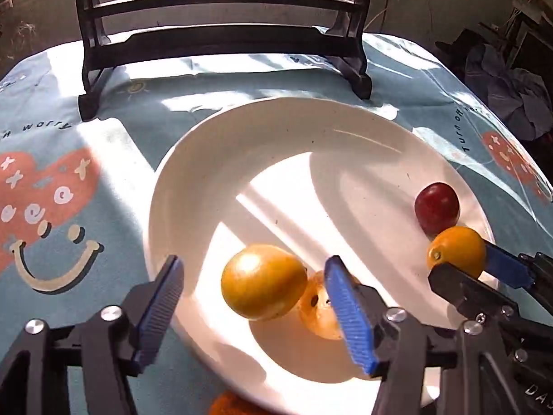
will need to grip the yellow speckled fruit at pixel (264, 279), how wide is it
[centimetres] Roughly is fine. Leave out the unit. 4
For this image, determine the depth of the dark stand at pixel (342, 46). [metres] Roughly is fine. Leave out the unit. 0.34
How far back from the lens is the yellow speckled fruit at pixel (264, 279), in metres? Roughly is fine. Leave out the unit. 0.11
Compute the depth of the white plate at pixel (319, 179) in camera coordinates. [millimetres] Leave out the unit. 220
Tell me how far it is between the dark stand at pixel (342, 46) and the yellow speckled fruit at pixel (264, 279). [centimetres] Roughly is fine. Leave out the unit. 35
